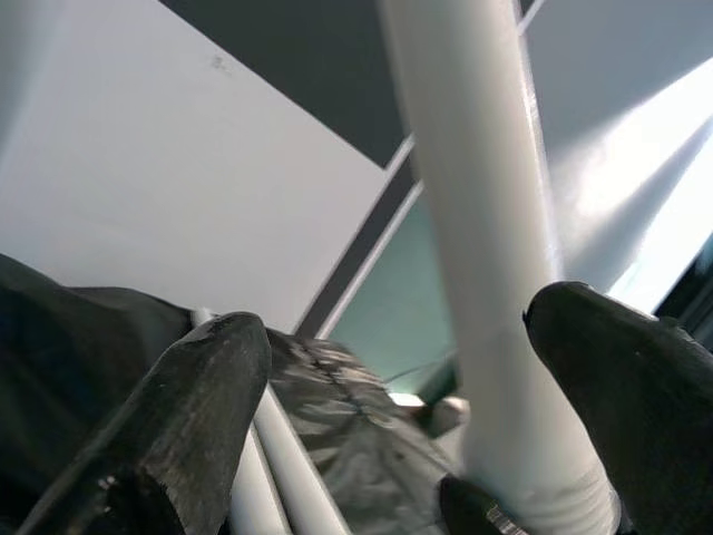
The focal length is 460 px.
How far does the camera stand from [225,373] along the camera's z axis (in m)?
0.075

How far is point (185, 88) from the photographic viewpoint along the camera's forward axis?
1.496 ft

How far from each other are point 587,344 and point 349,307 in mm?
760

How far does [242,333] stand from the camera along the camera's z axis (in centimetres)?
8.8

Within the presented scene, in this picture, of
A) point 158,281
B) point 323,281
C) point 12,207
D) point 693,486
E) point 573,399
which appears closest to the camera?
point 693,486

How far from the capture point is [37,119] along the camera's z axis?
1.255 ft

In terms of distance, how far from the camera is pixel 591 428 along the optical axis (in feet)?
0.274

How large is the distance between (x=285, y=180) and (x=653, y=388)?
56.3 cm

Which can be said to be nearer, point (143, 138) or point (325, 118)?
point (143, 138)

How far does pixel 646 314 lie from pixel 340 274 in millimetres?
700

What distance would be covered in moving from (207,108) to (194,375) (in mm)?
472

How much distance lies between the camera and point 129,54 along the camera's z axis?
409 mm

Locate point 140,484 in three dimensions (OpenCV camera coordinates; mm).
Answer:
(-27, 27, 55)

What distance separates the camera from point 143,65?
1.380ft

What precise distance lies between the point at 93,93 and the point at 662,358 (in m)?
0.470

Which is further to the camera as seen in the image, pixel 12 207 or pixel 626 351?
pixel 12 207

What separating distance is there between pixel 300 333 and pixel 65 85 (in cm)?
49.7

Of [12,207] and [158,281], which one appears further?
[158,281]

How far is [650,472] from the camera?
0.222ft

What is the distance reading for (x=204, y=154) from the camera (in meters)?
0.501

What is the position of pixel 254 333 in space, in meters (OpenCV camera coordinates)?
(-0.022, 0.014, 0.094)

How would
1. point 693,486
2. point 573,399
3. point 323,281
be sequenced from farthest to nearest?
point 323,281, point 573,399, point 693,486

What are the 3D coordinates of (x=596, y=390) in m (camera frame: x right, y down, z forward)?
(0.042, 0.022, 0.080)
